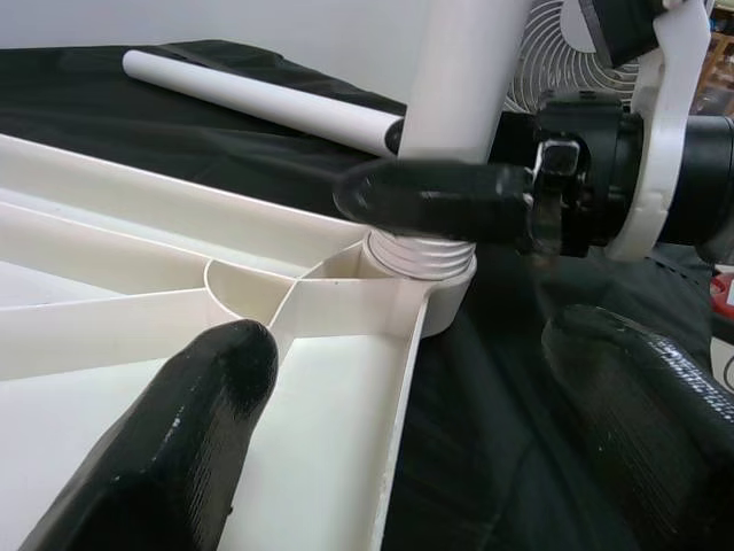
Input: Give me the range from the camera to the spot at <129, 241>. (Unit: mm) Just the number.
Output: 182
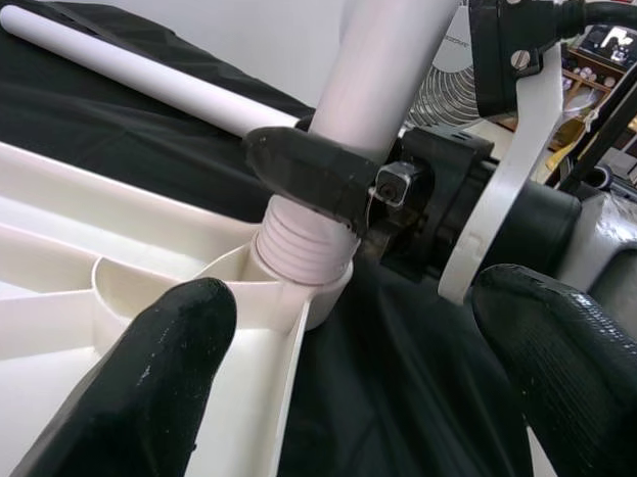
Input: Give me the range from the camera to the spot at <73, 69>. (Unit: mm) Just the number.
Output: 354
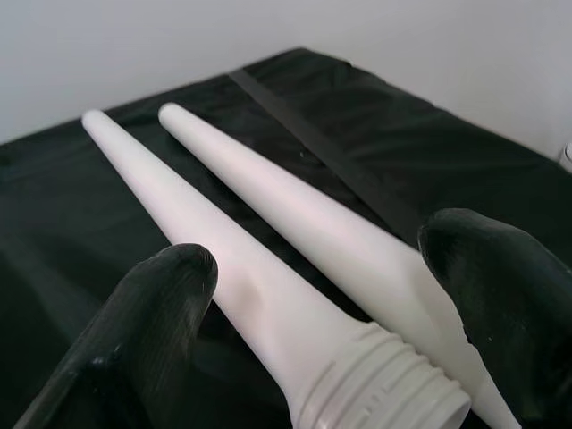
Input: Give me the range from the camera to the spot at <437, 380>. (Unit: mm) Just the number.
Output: 93
